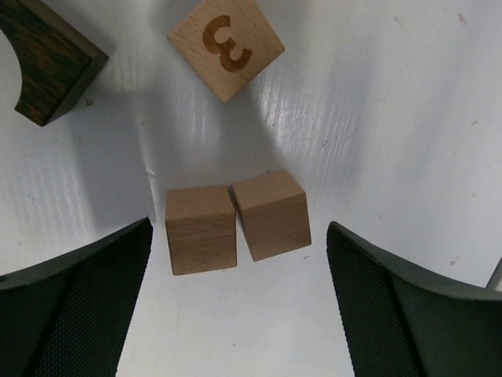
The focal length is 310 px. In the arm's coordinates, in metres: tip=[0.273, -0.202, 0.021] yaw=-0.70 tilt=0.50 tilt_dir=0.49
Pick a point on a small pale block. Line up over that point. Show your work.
Small pale block: at (227, 39)
Where the gripper would land: (237, 226)
Gap right in the image: about -0.004 m
Gap up in the image: about 0.081 m
Image right, in the arm's axes = (cos(yaw), sin(yaw)) = (cos(-0.70), sin(-0.70)) = (0.765, -0.644)
Image up, in the arm's axes = (-sin(yaw), cos(yaw)) = (0.644, 0.765)
Move = gap right * image right + gap up * image up = -0.004 * (0.765, -0.644) + 0.081 * (0.644, 0.765) = (0.049, 0.065) m
Goal = tip + move = (0.273, -0.202) + (0.049, 0.065) = (0.322, -0.137) m
Distance to move = sqrt(0.049^2 + 0.065^2) = 0.081 m
Lined up before the move (within 0.02 m)? 0.081 >= 0.02, so no
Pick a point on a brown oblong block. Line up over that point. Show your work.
Brown oblong block: at (201, 212)
Where the gripper would land: (237, 226)
Gap right in the image: about -0.016 m
Gap up in the image: about 0.015 m
Image right, in the arm's axes = (cos(yaw), sin(yaw)) = (cos(-0.70), sin(-0.70)) = (0.765, -0.644)
Image up, in the arm's axes = (-sin(yaw), cos(yaw)) = (0.644, 0.765)
Move = gap right * image right + gap up * image up = -0.016 * (0.765, -0.644) + 0.015 * (0.644, 0.765) = (-0.003, 0.022) m
Goal = tip + move = (0.273, -0.202) + (-0.003, 0.022) = (0.270, -0.180) m
Distance to move = sqrt((-0.003)^2 + 0.022^2) = 0.022 m
Lined up before the move (within 0.02 m)? 0.022 >= 0.02, so no
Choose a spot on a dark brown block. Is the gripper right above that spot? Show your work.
Dark brown block: at (60, 62)
Where the gripper would land: (237, 226)
Gap right in the image: about -0.057 m
Gap up in the image: about 0.074 m
Image right, in the arm's axes = (cos(yaw), sin(yaw)) = (cos(-0.70), sin(-0.70)) = (0.765, -0.644)
Image up, in the arm's axes = (-sin(yaw), cos(yaw)) = (0.644, 0.765)
Move = gap right * image right + gap up * image up = -0.057 * (0.765, -0.644) + 0.074 * (0.644, 0.765) = (0.004, 0.093) m
Goal = tip + move = (0.273, -0.202) + (0.004, 0.093) = (0.277, -0.109) m
Distance to move = sqrt(0.004^2 + 0.093^2) = 0.093 m
Lined up (within 0.02 m)? 0.093 >= 0.02, so no
